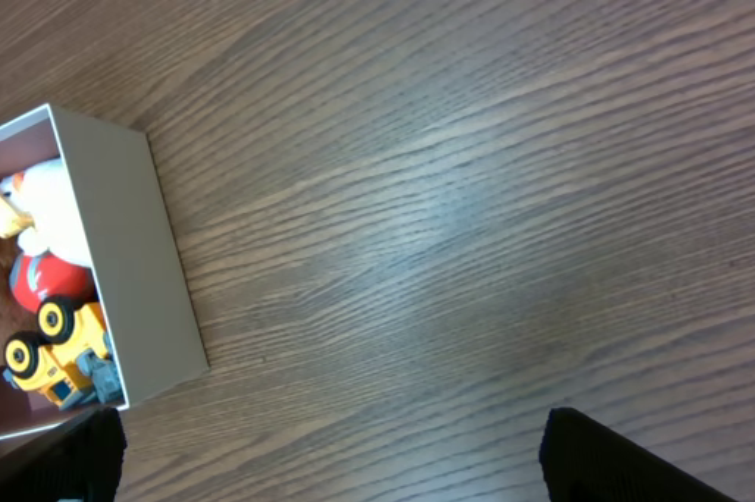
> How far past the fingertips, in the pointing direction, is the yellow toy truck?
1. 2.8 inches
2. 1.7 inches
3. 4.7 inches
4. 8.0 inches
4.
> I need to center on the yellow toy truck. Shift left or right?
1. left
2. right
1.
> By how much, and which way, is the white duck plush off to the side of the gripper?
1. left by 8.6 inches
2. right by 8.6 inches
1.
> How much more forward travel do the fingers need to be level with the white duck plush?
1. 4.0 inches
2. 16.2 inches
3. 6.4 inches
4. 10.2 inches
4.
